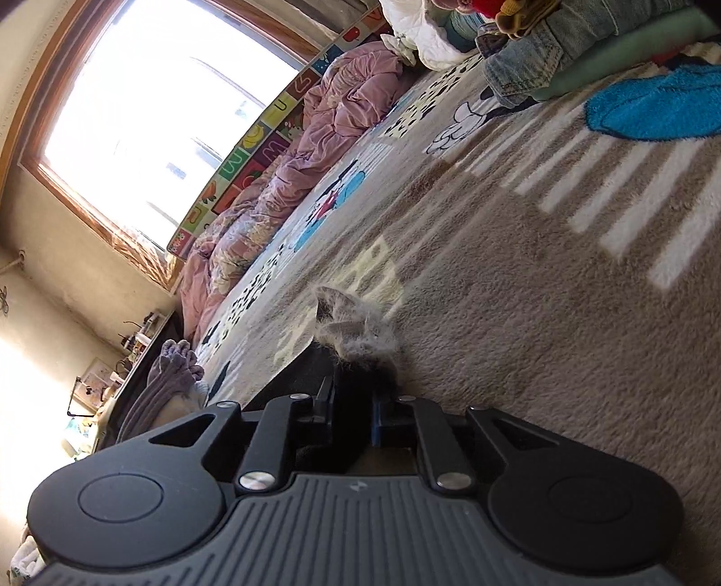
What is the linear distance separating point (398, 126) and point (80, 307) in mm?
2433

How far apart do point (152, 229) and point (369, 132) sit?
4.714 feet

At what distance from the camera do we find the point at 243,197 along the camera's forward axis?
4.935ft

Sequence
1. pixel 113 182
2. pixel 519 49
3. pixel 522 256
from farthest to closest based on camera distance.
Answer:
pixel 113 182 > pixel 519 49 > pixel 522 256

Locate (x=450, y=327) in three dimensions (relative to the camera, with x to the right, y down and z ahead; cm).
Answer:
(3.9, 0.9, 13.8)

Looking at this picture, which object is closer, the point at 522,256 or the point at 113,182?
the point at 522,256

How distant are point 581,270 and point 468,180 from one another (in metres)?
0.14

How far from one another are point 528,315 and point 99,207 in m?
2.31

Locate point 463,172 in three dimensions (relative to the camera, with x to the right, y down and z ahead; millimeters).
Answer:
(78, -97, 224)

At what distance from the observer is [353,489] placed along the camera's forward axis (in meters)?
0.05

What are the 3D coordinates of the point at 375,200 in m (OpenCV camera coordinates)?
(0.021, -0.115, 0.359)

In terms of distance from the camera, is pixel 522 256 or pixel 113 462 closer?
pixel 113 462

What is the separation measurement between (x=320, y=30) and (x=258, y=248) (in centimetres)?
112.9

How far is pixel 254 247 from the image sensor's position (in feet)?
4.33

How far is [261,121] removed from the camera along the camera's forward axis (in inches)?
56.04

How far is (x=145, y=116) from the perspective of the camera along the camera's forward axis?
1407mm

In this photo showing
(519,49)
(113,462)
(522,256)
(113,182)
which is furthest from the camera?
(113,182)

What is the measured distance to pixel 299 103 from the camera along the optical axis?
4.584ft

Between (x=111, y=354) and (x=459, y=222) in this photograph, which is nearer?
(x=459, y=222)

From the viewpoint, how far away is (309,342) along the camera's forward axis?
0.27 metres

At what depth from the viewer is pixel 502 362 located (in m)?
0.10

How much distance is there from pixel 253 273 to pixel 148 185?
1181 millimetres

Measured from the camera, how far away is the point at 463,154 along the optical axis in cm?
24.4
